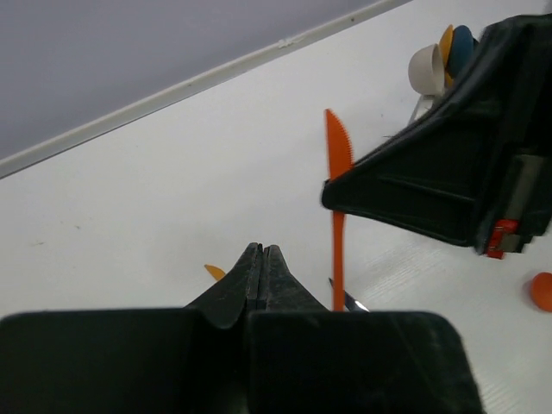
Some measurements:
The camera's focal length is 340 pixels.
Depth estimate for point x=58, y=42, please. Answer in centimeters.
43.0cm.

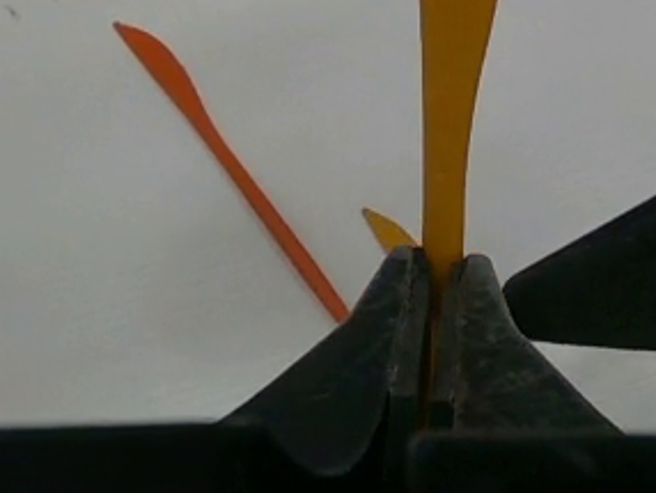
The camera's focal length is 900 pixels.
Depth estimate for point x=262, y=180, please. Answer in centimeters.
41.2cm.

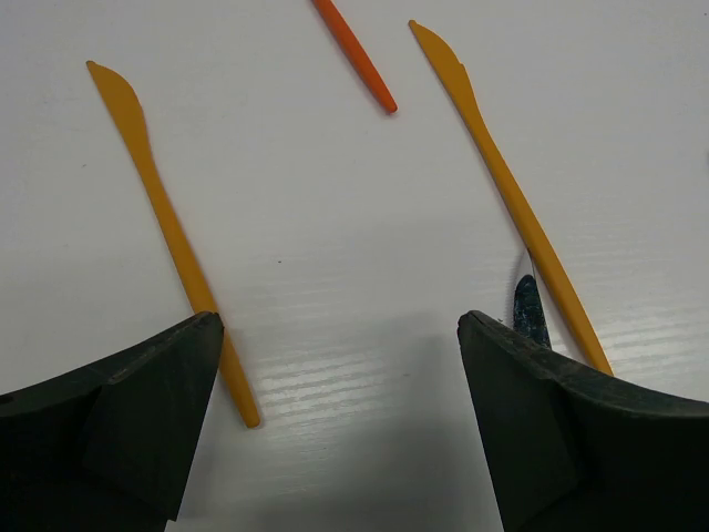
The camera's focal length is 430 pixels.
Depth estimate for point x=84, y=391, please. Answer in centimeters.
8.1cm.

